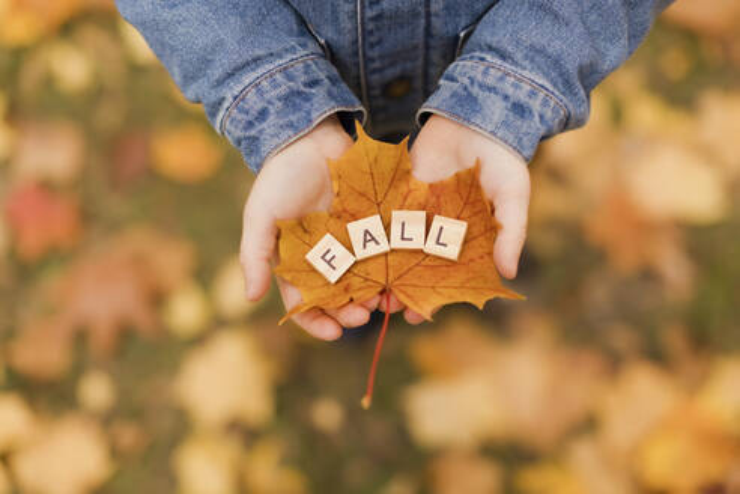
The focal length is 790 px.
The estimate for the length of the leaf stem is 5.6 centimeters.
In reality, the leaf stem is 0.3 centimeters wide.
The depth of the leaf stem is 38.6 centimeters.
The estimated width of the orange maple leaf at (393,270) is 10.6 centimeters.
The orange maple leaf at (393,270) has a depth from the camera of 39.4 centimeters.
